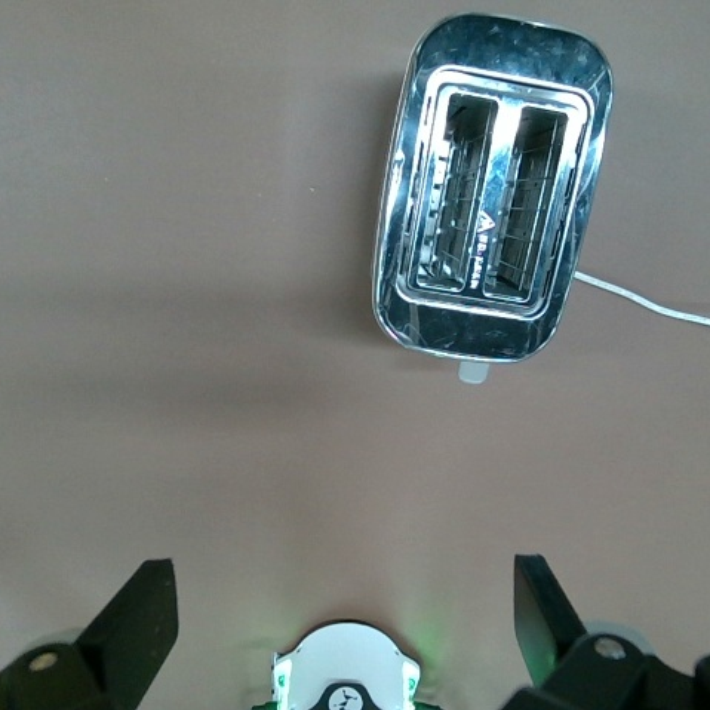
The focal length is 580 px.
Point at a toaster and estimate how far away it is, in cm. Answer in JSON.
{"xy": [491, 184], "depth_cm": 41.7}
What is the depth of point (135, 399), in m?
0.640
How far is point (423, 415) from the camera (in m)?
0.657
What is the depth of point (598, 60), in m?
0.397
